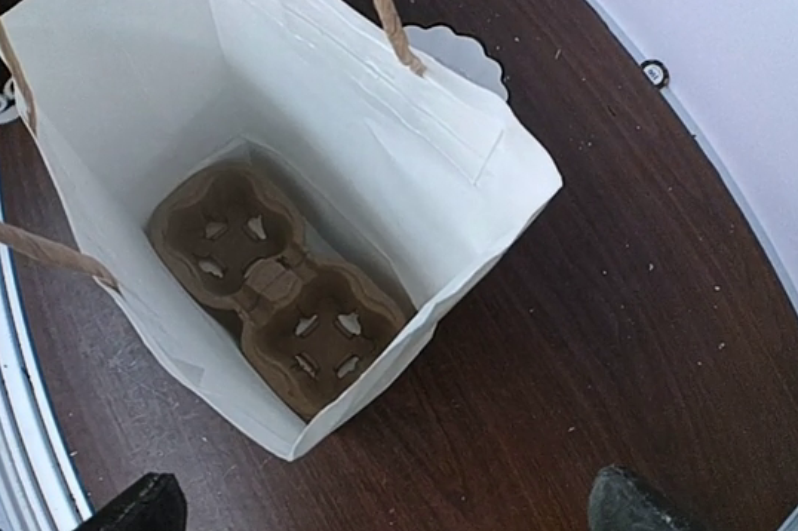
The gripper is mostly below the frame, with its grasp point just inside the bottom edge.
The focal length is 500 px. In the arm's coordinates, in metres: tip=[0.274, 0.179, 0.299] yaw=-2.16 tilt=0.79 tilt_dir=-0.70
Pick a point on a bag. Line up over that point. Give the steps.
Bag: pixel (172, 58)
Where the gripper would land: (349, 450)
Offset right in the image ≈ -0.108 m
Offset up in the image ≈ 0.210 m
Image right, in the arm's axes = (cos(yaw), sin(yaw)) = (cos(-2.16), sin(-2.16)) = (-0.556, -0.831)
Image up, in the arm's axes = (-sin(yaw), cos(yaw)) = (0.831, -0.556)
Move = offset right * image right + offset up * image up = -0.108 * (-0.556, -0.831) + 0.210 * (0.831, -0.556) = (0.235, -0.027) m
New position = tip + move = (0.274, 0.179) + (0.235, -0.027) = (0.509, 0.152) m
Distance to move = sqrt(0.235^2 + (-0.027)^2) = 0.237 m
Lined up to begin with (within 0.02 m)? 0.237 >= 0.02, so no
